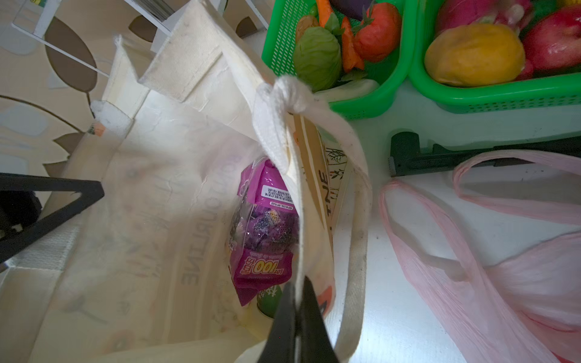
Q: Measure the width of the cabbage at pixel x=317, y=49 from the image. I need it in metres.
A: Approximately 0.079 metres.
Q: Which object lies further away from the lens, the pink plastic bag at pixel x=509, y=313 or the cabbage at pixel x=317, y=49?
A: The cabbage.
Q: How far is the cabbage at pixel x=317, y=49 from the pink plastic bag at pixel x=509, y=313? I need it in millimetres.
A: Approximately 379 millimetres.
